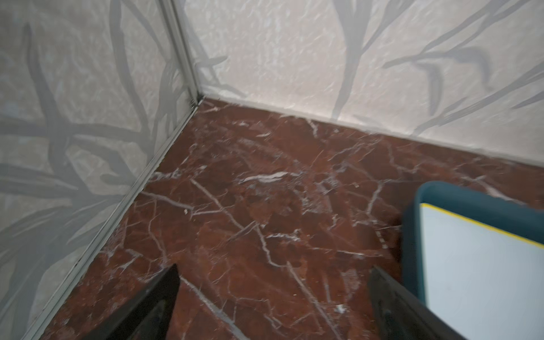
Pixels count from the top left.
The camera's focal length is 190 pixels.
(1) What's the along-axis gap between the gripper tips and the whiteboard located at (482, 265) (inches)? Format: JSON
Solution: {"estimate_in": 5.7}
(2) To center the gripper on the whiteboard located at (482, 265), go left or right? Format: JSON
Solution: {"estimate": "right"}
